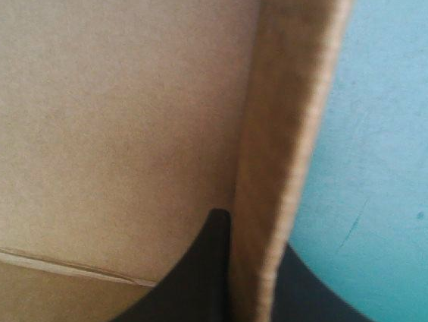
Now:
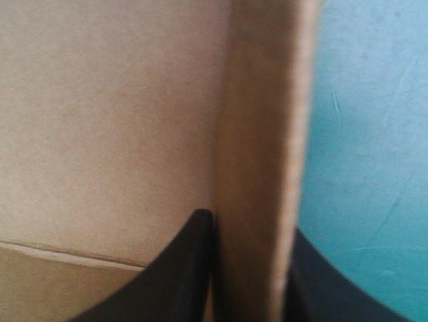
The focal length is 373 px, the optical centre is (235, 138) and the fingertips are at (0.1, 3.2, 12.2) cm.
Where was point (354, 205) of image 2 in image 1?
[323, 223]
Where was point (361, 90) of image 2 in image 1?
[329, 135]
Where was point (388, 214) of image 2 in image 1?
[349, 231]
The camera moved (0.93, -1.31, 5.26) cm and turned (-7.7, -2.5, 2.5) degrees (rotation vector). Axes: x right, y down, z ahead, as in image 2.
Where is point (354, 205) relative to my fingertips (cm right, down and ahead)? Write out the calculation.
In image 1: (323, 223)
Lens distortion: small
Without the rotation = (323, 223) rotated by (7.7, 2.5, -2.5) degrees = (341, 168)
Disparity in y = 168 - 205 = -37 px
Pixels from centre = 168 - 138 = 30 px
Depth = (focal length * move down - pixels from centre * move ahead) / disparity = (373 * (-1.31) - 30 * 5.26) / (-37) = (-488.63 - 157.8) / (-37) = -646.43 / (-37) = 17.5 cm
Right of the camera = (x - centre x) * depth / focal length = (354 - 235) * 17.5 / 373 = 5.6 cm
Down from the camera = (y - centre y) * depth / focal length = (205 - 138) * 17.5 / 373 = 3.1 cm
From the fingertips = (right, down, depth) - fingertips = (5.6, 3.1, 17.5) - (0.1, 3.2, 12.2) = (5.5, -0.1, 5.3) cm
Would closing now pinch that exact spot? no
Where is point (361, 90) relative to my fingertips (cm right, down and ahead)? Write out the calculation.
In image 1: (329, 135)
Lens distortion: small
Without the rotation = (329, 135) rotated by (7.7, 2.5, -2.5) degrees = (346, 80)
Disparity in x = 346 - 361 = -15 px
Pixels from centre = 346 - 235 = 111 px
Depth = (focal length * move right - pixels from centre * move ahead) / disparity = (373 * 0.93 - 111 * 5.26) / (-15) = (346.89 - 583.86) / (-15) = -236.97 / (-15) = 15.8 cm
Right of the camera = (x - centre x) * depth / focal length = (361 - 235) * 15.8 / 373 = 5.3 cm
Down from the camera = (y - centre y) * depth / focal length = (90 - 138) * 15.8 / 373 = -2.0 cm
From the fingertips = (right, down, depth) - fingertips = (5.3, -2.0, 15.8) - (0.1, 3.2, 12.2) = (5.2, -5.2, 3.6) cm
Would closing now pinch that exact spot? no
